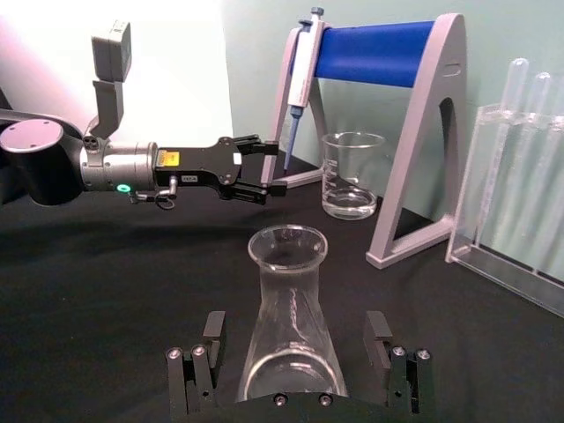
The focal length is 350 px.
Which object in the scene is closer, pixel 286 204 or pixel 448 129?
pixel 448 129

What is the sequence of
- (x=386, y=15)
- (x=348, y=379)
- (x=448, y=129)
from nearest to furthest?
(x=348, y=379) < (x=448, y=129) < (x=386, y=15)

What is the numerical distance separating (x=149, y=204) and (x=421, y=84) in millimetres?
462

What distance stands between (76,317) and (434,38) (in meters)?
0.464

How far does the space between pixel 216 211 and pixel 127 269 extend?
7.08 inches

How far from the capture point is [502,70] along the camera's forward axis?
390 millimetres

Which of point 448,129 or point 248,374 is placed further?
point 448,129

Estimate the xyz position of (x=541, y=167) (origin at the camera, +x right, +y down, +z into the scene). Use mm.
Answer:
(286, -48, 375)

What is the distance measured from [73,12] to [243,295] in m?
0.829

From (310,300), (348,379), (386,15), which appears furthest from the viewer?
(386,15)

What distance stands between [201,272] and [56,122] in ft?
0.756

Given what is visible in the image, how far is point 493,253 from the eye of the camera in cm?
43.9

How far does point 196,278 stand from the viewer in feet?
1.351

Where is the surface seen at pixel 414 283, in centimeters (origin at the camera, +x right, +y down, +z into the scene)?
(15.2, 8.1, 39.2)

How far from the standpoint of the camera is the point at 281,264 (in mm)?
208

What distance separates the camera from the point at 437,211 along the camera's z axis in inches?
20.48

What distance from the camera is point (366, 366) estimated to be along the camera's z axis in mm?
295

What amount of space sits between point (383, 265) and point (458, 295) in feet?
0.280

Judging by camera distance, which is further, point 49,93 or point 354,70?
point 49,93

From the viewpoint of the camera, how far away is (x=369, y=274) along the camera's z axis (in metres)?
0.410

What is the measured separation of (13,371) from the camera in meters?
0.302

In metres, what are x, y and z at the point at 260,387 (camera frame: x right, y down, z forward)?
(-0.012, 0.106, 0.208)

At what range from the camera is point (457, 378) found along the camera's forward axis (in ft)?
0.923
